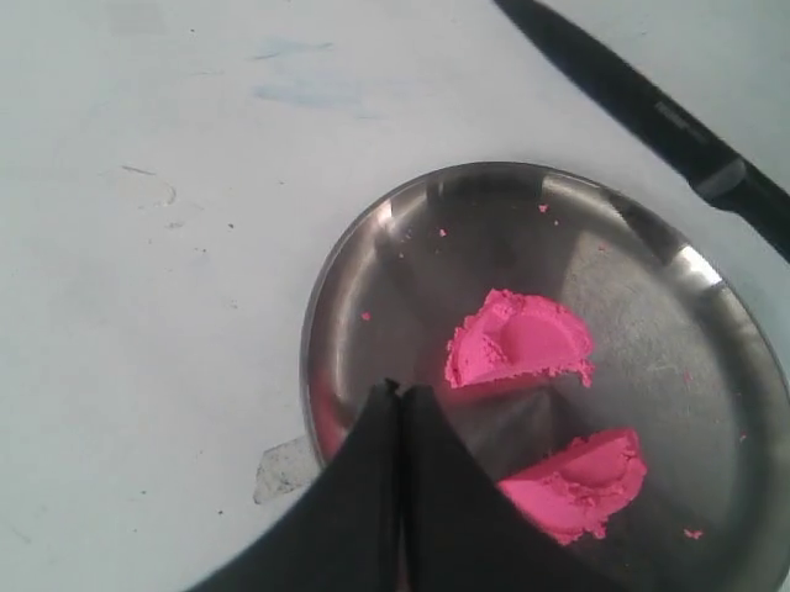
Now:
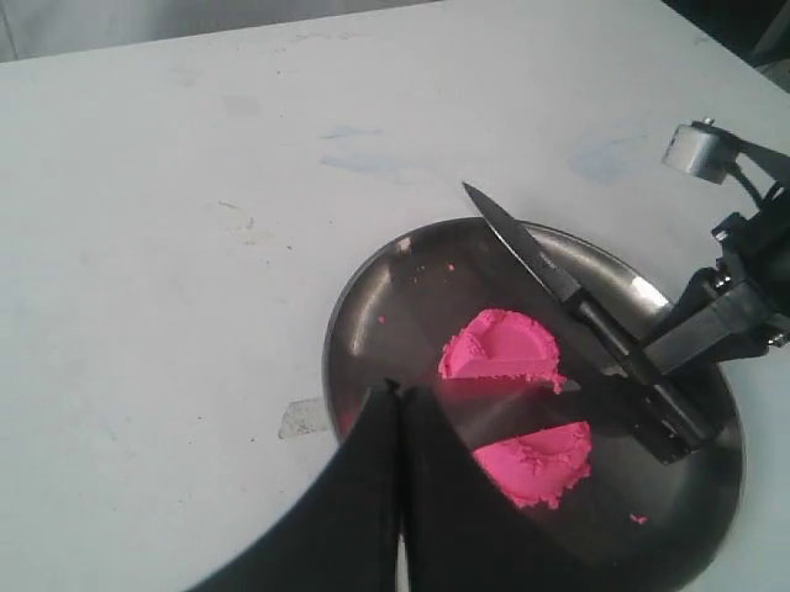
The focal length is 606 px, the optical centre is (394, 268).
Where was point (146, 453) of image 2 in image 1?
[75, 558]
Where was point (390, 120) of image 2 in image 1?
[339, 28]
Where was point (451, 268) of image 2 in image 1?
[442, 234]
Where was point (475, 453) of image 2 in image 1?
[503, 485]
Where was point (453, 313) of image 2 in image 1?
[453, 296]
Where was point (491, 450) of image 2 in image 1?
[528, 488]
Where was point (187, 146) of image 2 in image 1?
[67, 83]
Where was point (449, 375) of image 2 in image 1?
[460, 383]
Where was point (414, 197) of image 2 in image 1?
[383, 138]
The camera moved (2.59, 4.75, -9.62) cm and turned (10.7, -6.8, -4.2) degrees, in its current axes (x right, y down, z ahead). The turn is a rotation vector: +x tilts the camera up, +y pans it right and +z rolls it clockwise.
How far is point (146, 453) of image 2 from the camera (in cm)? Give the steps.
Same point in image 1: (75, 558)
Lens distortion: small
Without the rotation = (75, 558) rotated by (-10.7, 6.8, 4.2) degrees = (108, 665)
Parallax in y = 665 - 453 = 212 px
Pixels from centre = 665 - 268 = 397 px
Depth = (focal length * move down - pixels from centre * move ahead) / parallax = (606 * 4.75 - 397 * (-9.62)) / 212 = (2878.5 - (-3819.14)) / 212 = 6697.64 / 212 = 31.6 cm
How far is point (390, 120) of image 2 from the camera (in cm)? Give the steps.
Same point in image 1: (339, 28)
Lens distortion: small
Without the rotation = (339, 28) rotated by (-10.7, 6.8, 4.2) degrees = (425, 151)
Parallax in x = 425 - 390 = 35 px
Pixels from centre = 425 - 394 = 31 px
Depth = (focal length * move right - pixels from centre * move ahead) / parallax = (606 * 2.59 - 31 * (-9.62)) / 35 = (1569.54 - (-298.22)) / 35 = 1867.76 / 35 = 53.4 cm
